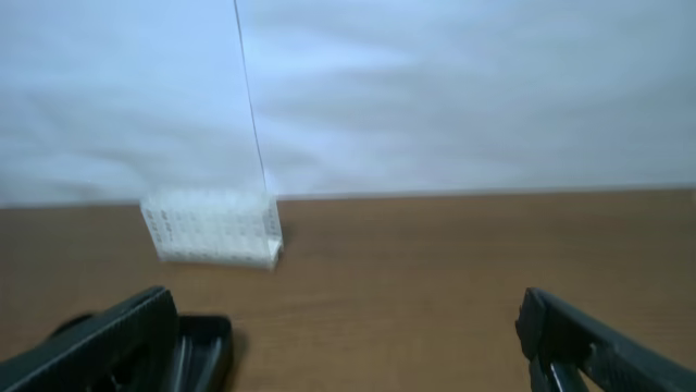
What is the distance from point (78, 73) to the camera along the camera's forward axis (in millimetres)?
574

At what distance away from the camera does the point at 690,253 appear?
470 mm

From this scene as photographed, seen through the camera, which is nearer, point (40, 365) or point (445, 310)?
point (40, 365)

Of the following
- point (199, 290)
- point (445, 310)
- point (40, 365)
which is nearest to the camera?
point (40, 365)

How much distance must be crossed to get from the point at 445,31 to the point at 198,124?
1.397 feet

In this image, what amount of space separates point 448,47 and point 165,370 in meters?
0.555

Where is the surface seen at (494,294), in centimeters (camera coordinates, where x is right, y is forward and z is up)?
(17.7, 42.5, -11.4)

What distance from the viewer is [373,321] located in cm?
39.8

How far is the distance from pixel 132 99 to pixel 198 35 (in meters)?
0.165

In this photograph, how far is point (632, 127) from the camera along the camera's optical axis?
0.579m

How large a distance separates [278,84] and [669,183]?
2.290 feet

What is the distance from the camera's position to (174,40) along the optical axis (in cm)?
54.4

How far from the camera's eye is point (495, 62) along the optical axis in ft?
1.772

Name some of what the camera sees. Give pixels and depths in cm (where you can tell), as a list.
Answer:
- rack (212, 230): 48.2 cm
- tray (208, 343): 36.7 cm
- thin cable (249, 98)

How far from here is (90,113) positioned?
1.994ft

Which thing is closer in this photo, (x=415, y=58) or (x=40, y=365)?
(x=40, y=365)

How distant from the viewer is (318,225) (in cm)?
57.9

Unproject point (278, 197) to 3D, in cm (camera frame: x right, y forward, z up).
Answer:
(-12.6, 67.0, 0.3)
